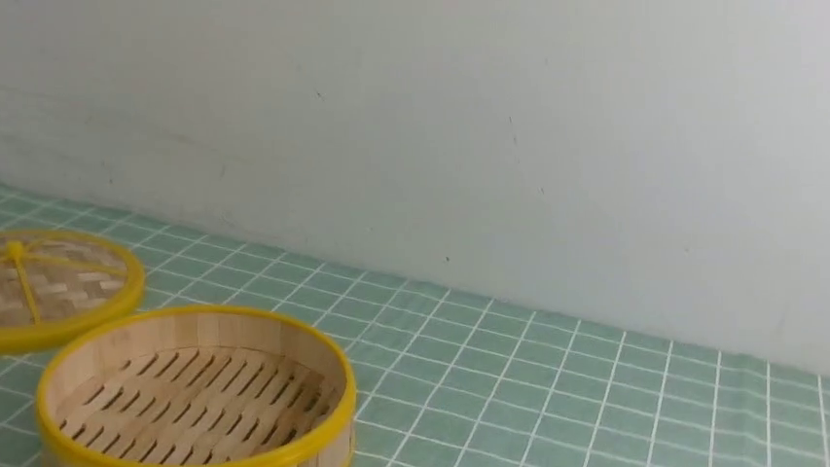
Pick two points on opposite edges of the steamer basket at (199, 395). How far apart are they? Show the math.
True size ~ 20.7 cm
Edges: (40, 428), (351, 428)
Apparent size = 351 - 40 = 311 px
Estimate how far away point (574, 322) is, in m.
0.93
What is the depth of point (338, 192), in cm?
95.7
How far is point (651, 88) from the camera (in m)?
0.78
